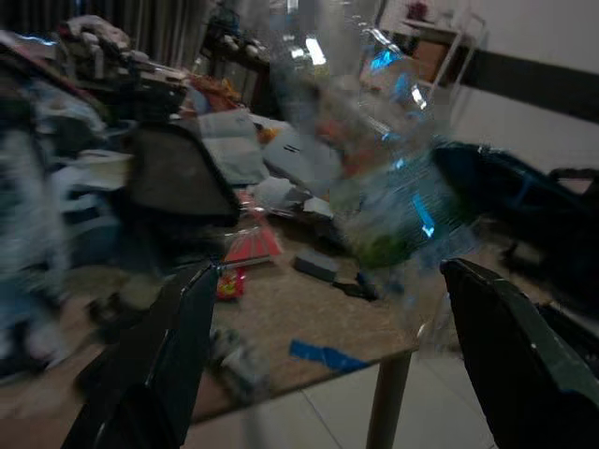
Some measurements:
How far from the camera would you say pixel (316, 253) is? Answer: About 42.0 cm from the camera.
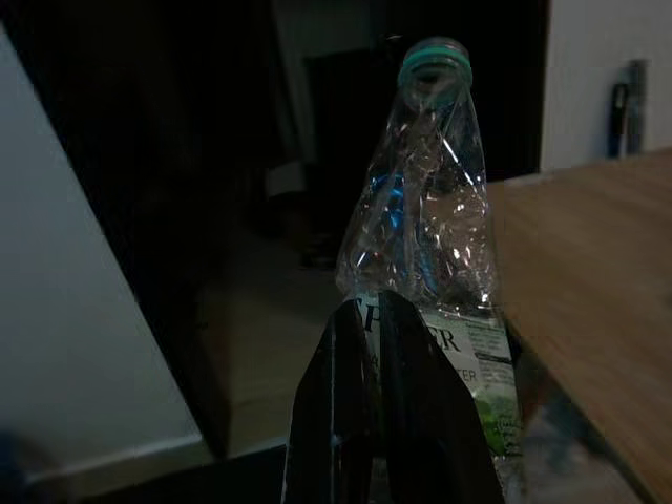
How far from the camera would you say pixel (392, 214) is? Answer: About 12.3 cm from the camera.
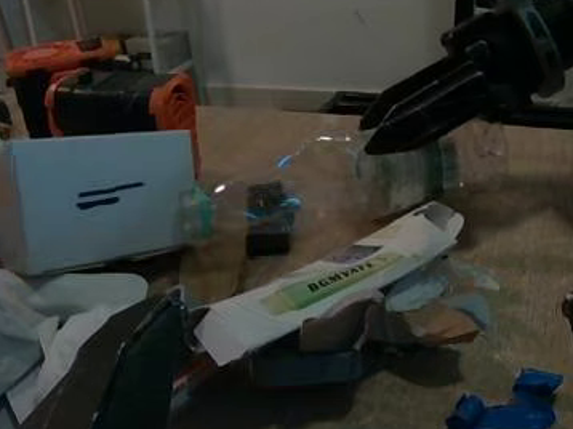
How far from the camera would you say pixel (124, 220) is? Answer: About 35.9 cm from the camera.
